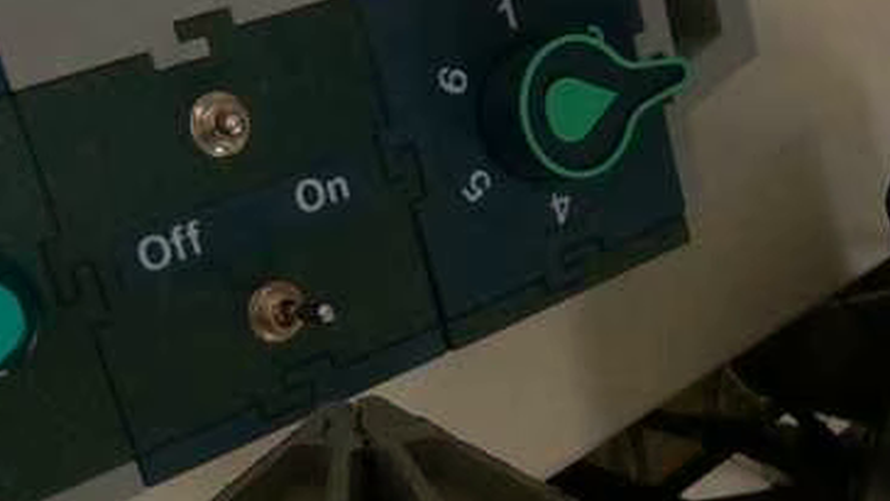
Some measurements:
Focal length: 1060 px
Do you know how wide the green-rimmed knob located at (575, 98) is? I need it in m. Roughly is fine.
0.05 m
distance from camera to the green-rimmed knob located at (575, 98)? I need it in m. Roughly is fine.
0.31 m
